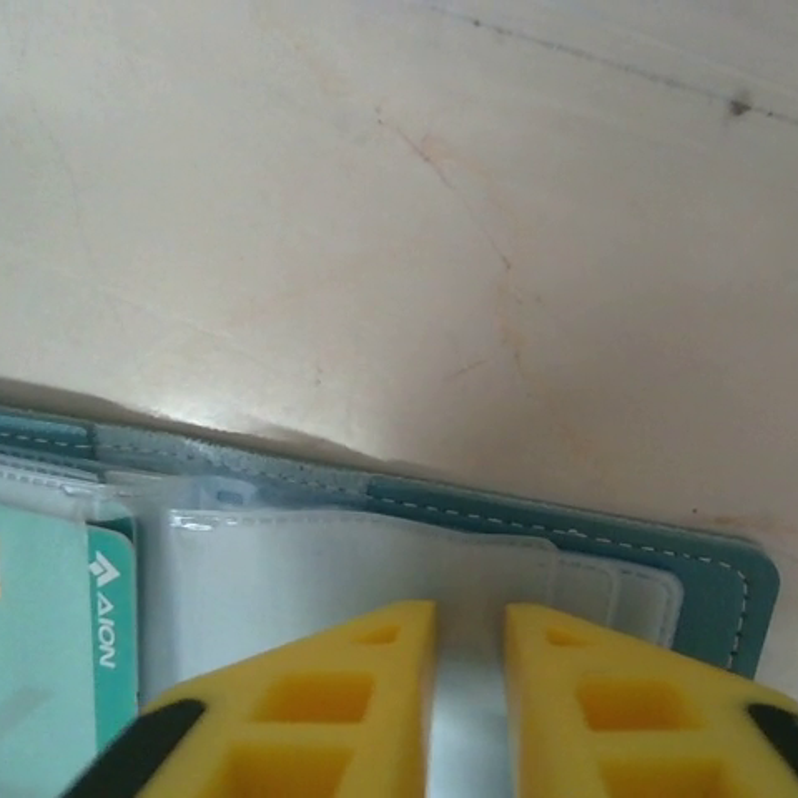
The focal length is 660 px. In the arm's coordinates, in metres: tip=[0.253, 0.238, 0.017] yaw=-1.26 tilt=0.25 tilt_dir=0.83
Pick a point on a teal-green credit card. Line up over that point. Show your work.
Teal-green credit card: pixel (37, 657)
Where the gripper would land: (473, 632)
Error right in the picture ≈ -0.068 m
Error up in the picture ≈ -0.008 m
Picture right, in the arm's axes = (cos(yaw), sin(yaw)) = (cos(-1.26), sin(-1.26)) = (0.306, -0.952)
Picture up, in the arm's axes = (-sin(yaw), cos(yaw)) = (0.952, 0.306)
Move = error right * picture right + error up * picture up = -0.068 * (0.306, -0.952) + (-0.008) * (0.952, 0.306) = (-0.028, 0.062) m
Target = tip + move = (0.253, 0.238) + (-0.028, 0.062) = (0.225, 0.300) m
Length of the move = sqrt((-0.028)^2 + 0.062^2) = 0.068 m
Lined up before the move (within 0.02 m)? 0.068 >= 0.02, so no
